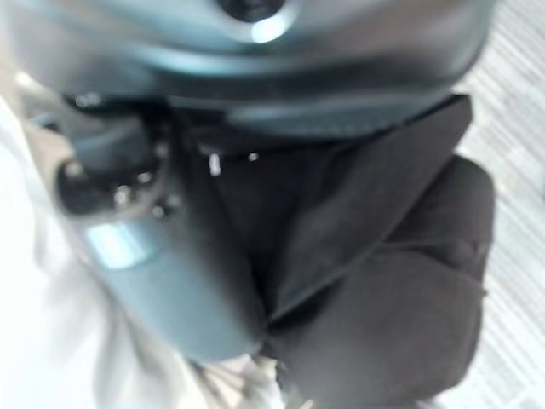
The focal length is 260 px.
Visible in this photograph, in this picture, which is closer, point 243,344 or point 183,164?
point 183,164

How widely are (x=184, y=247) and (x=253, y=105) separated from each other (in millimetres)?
38

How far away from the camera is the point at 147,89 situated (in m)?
0.053

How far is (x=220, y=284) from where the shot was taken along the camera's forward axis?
0.074 meters

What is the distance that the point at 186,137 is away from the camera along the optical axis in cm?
6.2

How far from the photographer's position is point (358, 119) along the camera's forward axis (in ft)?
0.227

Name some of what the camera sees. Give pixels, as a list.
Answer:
- black garment (383, 324)

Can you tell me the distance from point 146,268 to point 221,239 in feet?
0.067

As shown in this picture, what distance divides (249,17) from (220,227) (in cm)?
4.8

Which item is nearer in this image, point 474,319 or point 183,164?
point 183,164

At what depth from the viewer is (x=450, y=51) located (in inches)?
2.07

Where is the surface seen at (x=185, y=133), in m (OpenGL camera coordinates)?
(-0.021, 0.019, -0.062)

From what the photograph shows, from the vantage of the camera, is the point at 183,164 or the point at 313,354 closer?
the point at 183,164

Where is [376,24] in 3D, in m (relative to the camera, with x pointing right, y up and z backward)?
(0.019, 0.034, -0.047)

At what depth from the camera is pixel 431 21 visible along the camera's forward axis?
0.156ft

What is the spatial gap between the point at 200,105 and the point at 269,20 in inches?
0.86

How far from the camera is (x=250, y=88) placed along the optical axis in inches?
2.15

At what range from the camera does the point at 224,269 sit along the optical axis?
0.074 meters
